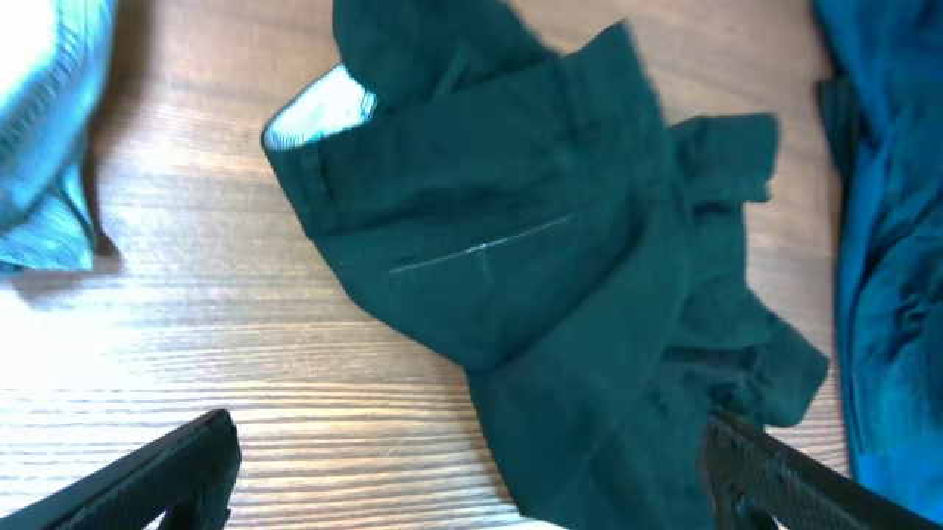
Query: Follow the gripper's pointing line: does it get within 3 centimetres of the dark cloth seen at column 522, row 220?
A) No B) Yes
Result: A
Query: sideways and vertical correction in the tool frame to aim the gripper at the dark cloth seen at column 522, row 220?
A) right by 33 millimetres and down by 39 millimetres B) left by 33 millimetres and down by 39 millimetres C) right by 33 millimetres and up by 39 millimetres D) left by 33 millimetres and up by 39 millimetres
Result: A
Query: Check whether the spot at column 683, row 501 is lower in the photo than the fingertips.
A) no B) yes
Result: B
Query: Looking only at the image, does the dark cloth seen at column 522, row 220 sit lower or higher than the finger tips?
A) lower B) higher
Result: B
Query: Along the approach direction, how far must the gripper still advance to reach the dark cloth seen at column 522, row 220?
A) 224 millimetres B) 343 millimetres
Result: A
